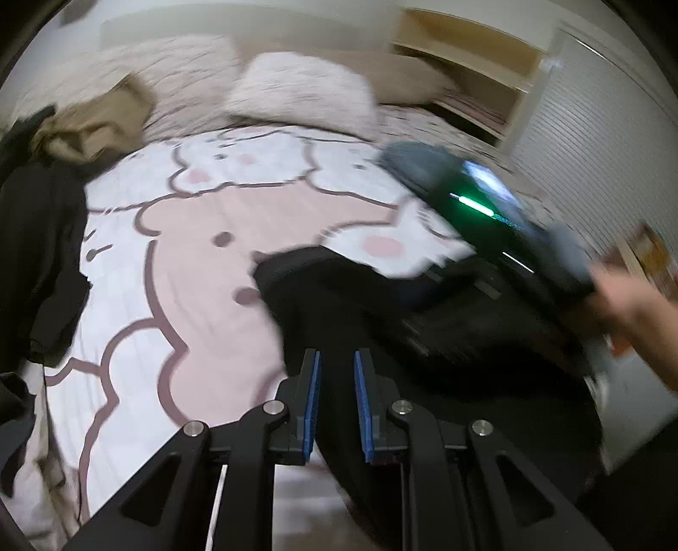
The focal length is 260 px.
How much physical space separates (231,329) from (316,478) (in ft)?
0.475

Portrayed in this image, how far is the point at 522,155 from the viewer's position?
85.8 centimetres

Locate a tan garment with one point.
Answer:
(91, 122)

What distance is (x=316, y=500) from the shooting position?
0.451 feet

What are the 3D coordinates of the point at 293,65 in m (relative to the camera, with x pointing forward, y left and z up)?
(0.506, 0.113, 0.543)

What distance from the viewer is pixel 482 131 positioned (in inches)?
38.08

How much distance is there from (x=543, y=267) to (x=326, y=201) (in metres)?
0.313

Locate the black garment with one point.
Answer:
(424,339)

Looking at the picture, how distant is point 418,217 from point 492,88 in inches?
48.99

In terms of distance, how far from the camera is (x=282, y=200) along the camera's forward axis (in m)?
0.356

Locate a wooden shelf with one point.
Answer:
(467, 71)

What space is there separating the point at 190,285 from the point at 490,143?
4.238 ft

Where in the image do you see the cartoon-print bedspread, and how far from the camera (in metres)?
(189, 254), 0.257 metres

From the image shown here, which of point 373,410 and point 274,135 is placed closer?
point 373,410

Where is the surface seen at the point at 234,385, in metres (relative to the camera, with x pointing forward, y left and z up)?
(0.184, 0.084, -0.087)

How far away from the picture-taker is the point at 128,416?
5.35 inches

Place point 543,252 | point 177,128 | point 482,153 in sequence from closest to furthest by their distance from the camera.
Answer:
point 543,252 → point 177,128 → point 482,153

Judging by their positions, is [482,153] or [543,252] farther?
[482,153]

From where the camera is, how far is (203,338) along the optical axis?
0.664ft

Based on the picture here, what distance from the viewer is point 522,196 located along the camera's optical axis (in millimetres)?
688

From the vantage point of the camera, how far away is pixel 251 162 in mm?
412
